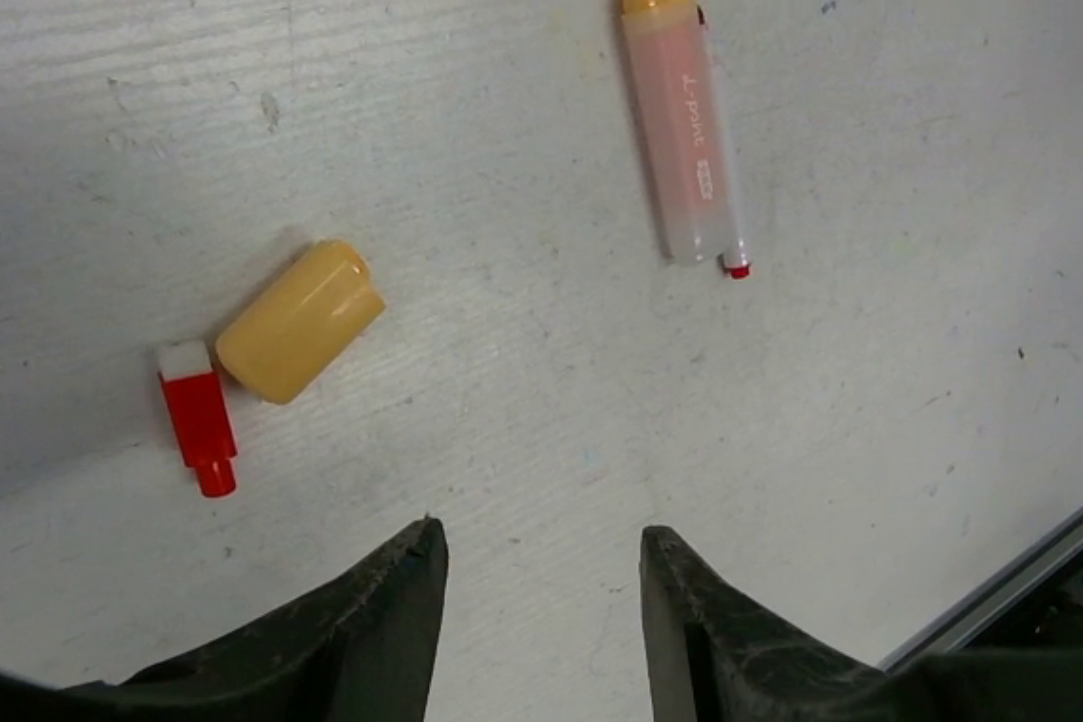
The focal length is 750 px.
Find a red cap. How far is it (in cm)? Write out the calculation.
Location: (194, 401)
Edges: (179, 344), (222, 494)
Size in pixels = sqrt((222 - 179)^2 + (494 - 344)^2) = 156 px
Real size: about 4.0 cm
Depth = focal length * real size / size in pixels = 750 * 4.0 / 156 = 19.2 cm
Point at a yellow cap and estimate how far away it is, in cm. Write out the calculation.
Location: (322, 303)
Edges: (241, 383), (362, 262)
Size in pixels = sqrt((362 - 241)^2 + (383 - 262)^2) = 171 px
Real size: about 4.3 cm
Depth = focal length * real size / size in pixels = 750 * 4.3 / 171 = 18.9 cm
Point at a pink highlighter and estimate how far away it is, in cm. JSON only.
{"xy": [667, 52], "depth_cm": 21.8}
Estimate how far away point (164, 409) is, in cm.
19.1
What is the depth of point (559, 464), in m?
0.27
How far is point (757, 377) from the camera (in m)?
0.30
